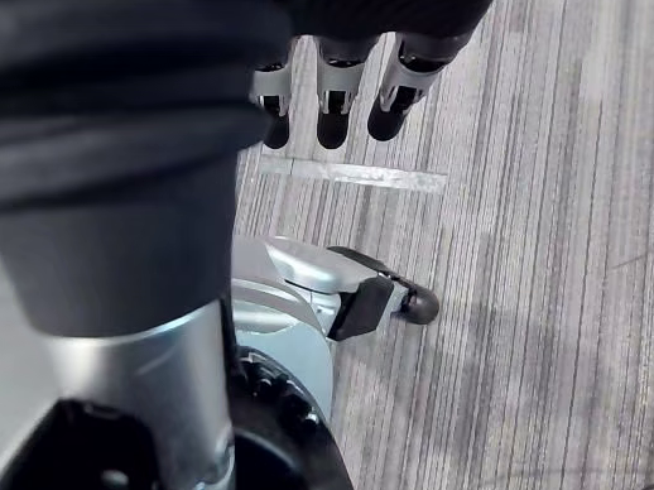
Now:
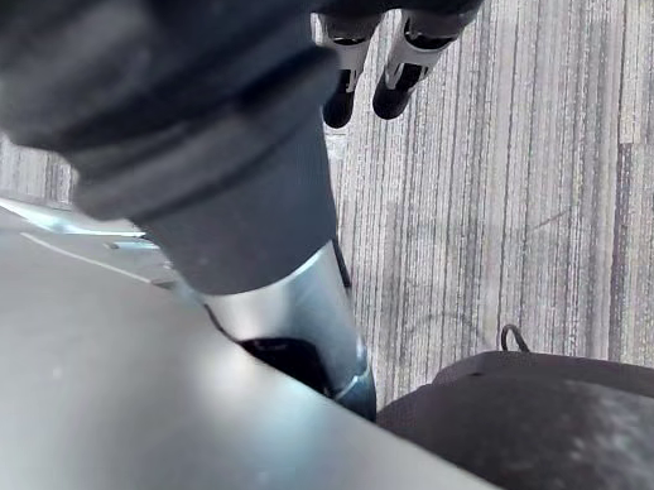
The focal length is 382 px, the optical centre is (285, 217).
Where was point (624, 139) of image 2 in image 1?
out of view
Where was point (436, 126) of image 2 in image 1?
[528, 175]
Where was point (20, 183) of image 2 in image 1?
hidden
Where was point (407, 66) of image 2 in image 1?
moved
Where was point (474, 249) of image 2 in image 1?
[558, 280]
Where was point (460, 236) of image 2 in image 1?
[545, 268]
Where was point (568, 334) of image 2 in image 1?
[642, 364]
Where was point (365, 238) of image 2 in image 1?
[459, 261]
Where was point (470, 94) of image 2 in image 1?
[559, 152]
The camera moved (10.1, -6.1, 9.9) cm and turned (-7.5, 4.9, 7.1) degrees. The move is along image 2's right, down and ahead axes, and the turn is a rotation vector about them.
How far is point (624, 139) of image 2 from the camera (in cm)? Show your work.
In image 1: out of view, so can't triangulate
Depth ≈ 39.6 cm
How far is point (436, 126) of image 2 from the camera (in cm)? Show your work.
In image 1: (528, 175)
Lens distortion: small
Corrected for the turn = (528, 175) rotated by (7.5, -4.9, -7.1) degrees = (481, 99)
Parallax in x = 481 - 436 = 45 px
Pixels from centre = 481 - 285 = 196 px
Depth = (focal length · move right - pixels from centre · move ahead) / parallax = (382 · 10.1 - 196 · 9.9) / 45 = (3858.2 - 1940.4) / 45 = 1917.8 / 45 = 42.6 cm
